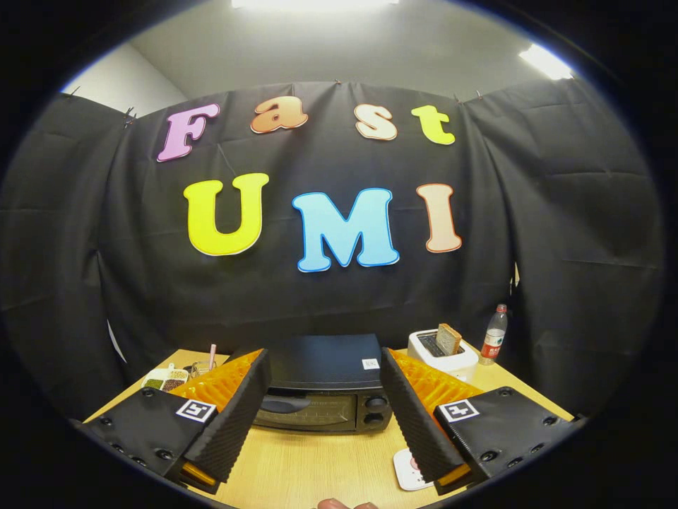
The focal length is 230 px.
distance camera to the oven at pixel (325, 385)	12.0 inches.
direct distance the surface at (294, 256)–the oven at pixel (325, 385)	19.7 inches.
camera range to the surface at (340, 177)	30.1 inches.
